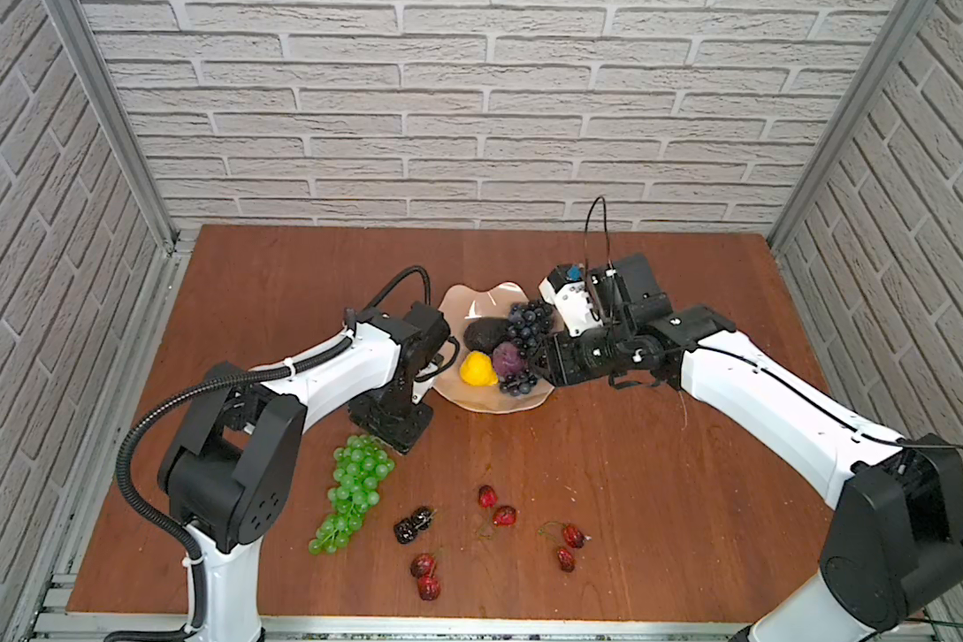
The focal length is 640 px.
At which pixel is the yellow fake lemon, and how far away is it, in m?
(477, 367), 0.999 m
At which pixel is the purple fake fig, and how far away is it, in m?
(507, 358), 1.001 m
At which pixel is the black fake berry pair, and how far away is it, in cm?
(406, 530), 86.1 cm
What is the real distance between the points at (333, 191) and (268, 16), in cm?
33.6
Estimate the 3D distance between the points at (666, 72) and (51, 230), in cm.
95.6
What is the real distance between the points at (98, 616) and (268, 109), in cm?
78.3
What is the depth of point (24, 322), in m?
0.845
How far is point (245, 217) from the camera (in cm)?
125.0
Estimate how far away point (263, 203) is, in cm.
122.7
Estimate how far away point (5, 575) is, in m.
0.817
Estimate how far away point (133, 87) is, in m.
1.037
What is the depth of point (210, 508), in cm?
51.2
